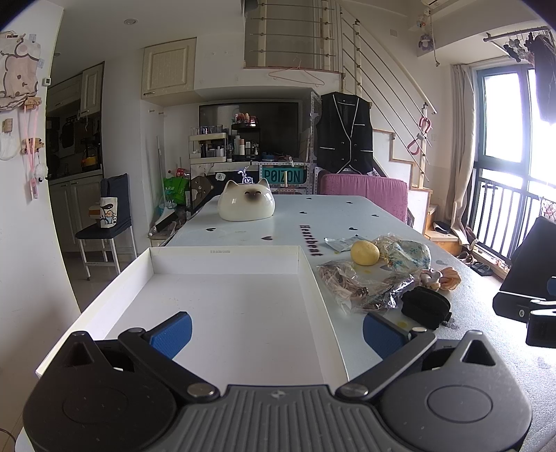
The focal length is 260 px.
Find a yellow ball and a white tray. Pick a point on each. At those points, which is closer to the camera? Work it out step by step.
Yellow ball: pixel (365, 253), depth ≈ 47.4 cm
White tray: pixel (253, 303), depth ≈ 35.8 cm
Comparison: 35.8 < 47.4
Answer: white tray
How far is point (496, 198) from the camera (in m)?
1.94
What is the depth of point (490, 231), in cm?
207.6
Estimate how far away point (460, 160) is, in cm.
224.0
